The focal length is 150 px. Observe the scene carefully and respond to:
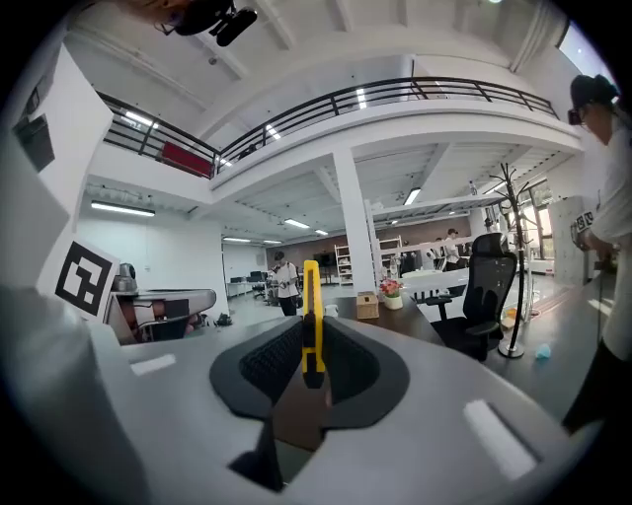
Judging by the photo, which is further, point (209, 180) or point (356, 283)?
point (209, 180)

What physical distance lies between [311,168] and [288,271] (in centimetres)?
167.8

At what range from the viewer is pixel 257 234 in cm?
491.4

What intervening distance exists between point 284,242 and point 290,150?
12.616 feet

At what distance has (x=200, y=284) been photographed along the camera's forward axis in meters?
2.89

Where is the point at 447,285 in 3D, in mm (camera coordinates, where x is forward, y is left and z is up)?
(1153, -1292, -363)

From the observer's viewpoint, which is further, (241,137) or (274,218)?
(274,218)

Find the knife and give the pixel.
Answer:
(311, 321)

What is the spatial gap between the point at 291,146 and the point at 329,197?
1.78 meters

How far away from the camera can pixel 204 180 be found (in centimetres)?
210.2

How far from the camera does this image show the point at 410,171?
2254 millimetres

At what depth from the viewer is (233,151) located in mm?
2275

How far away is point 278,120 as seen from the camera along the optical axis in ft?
6.78

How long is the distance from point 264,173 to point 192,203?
4.798 feet

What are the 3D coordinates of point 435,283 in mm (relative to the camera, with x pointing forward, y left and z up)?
(1261, -1230, -360)

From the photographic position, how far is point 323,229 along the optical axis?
16.248 feet

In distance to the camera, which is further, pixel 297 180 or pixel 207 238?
pixel 207 238

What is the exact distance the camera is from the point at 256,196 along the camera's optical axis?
2757mm
